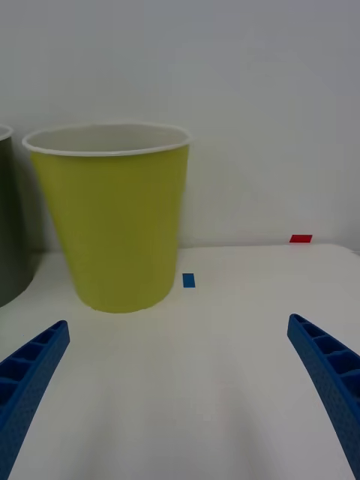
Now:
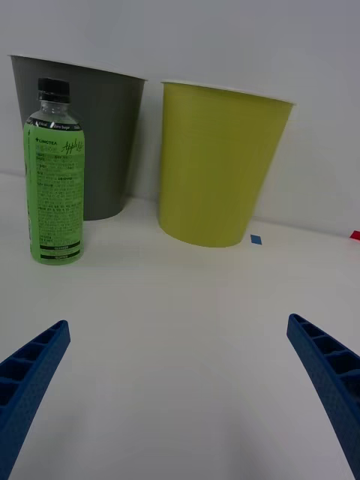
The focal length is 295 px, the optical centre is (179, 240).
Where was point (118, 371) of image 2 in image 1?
out of view
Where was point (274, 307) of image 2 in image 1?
[210, 392]
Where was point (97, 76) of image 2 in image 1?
out of view
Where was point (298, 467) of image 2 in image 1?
out of view
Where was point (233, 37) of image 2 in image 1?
[107, 58]
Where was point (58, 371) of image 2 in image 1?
out of view
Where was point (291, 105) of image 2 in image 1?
[187, 146]
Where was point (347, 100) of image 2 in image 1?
[255, 106]
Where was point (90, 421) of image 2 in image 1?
out of view
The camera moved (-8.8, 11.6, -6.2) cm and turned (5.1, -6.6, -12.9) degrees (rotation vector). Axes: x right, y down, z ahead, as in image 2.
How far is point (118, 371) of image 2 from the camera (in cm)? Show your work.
Match in image 1: out of view, so can't triangulate
Estimated depth ≈ 24.2 cm
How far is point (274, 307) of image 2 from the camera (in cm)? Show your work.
Match in image 1: (210, 392)
Lens distortion: small
Without the rotation = (210, 392) rotated by (-5.1, 6.6, 12.9) degrees = (207, 436)
Parallax in y = 436 − 307 = 129 px
Pixels from centre = 436 − 240 = 196 px
Depth = (focal length × move down − pixels from centre × move ahead) / parallax = (295 × 11.6 − 196 × (-6.2)) / 129 = (3422 − (-1215.2)) / 129 = 4637.2 / 129 = 35.9 cm
